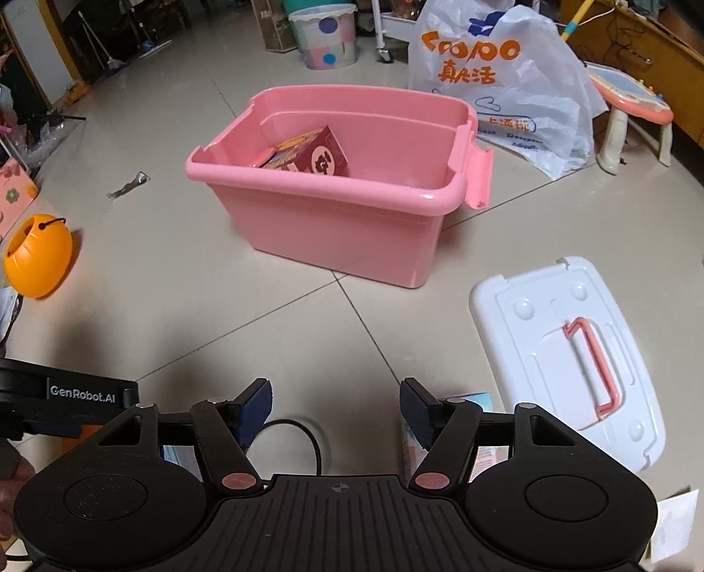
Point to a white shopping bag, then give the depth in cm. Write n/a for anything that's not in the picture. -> (x=506, y=79), 38.5 cm
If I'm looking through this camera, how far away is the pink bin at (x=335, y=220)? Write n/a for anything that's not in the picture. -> Roughly 29.1 cm.
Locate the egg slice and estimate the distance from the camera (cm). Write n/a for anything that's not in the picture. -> n/a
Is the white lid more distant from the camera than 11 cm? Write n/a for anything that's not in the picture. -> Yes.
